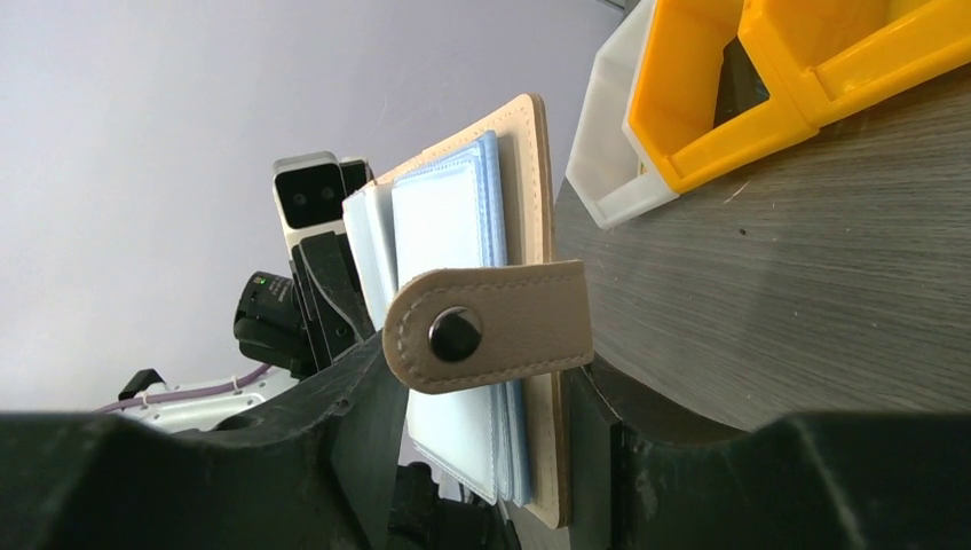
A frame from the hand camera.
Seen from the wrist camera, the strap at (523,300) is offset from the fingertips by 1.0 cm to the right.
The shiny metal snap sits 6.3 cm from the gripper's fingertips.
